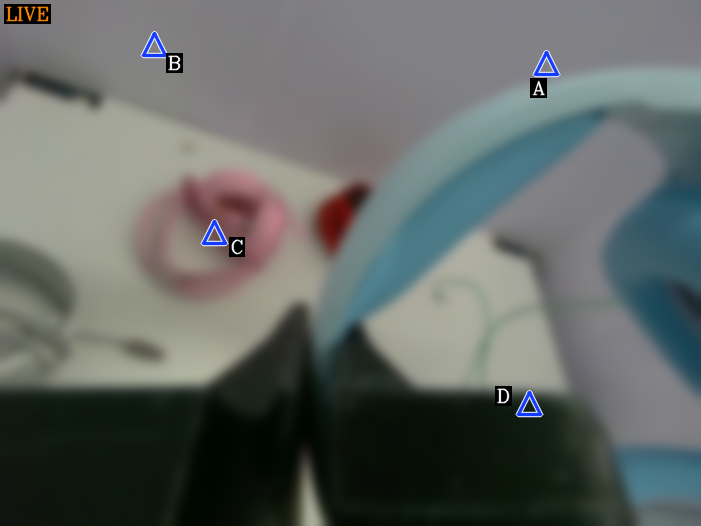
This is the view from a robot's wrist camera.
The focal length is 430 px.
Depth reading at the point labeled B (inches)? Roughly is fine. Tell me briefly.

Roughly 26 in.

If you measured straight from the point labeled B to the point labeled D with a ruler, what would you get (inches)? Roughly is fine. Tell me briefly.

About 31 in, straight-line.

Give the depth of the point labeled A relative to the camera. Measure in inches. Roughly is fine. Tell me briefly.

I'd say 27 in.

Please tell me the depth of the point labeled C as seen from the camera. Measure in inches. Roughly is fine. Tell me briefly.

Roughly 26 in from the viewpoint.

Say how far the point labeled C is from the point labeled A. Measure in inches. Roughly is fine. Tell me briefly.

Around 24 in.

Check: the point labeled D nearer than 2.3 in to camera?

Yes.

